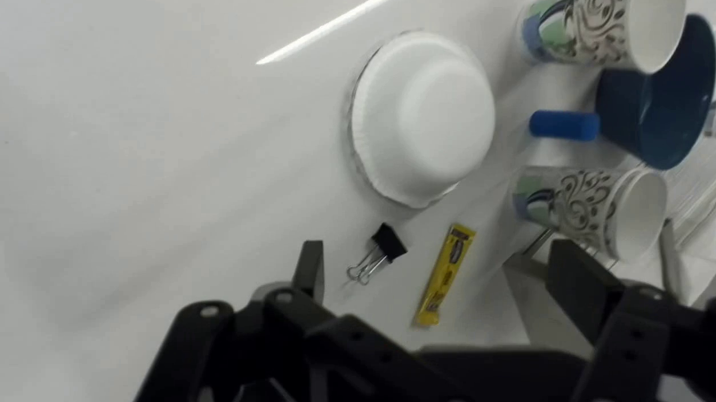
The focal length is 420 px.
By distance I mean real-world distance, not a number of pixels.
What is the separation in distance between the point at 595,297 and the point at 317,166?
0.754ft

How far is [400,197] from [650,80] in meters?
0.43

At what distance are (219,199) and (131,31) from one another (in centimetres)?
11.4

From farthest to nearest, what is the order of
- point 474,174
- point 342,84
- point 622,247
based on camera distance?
point 474,174 > point 622,247 > point 342,84

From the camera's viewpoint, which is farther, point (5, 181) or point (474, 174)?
point (474, 174)

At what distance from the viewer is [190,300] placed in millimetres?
297

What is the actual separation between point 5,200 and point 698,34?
668mm

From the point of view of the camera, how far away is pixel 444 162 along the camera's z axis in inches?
13.06

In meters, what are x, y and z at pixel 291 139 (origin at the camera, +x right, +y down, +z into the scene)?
(-0.049, -0.045, 0.309)

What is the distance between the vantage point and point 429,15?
0.35m

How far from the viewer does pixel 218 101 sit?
27.6cm

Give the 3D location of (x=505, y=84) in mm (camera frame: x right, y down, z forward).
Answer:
(145, -115, 413)

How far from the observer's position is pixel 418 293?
417 mm

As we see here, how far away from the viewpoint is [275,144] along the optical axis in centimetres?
30.3

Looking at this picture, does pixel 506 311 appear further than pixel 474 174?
Yes

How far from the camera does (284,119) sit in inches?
11.91

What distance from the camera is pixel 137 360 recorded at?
28.7 cm
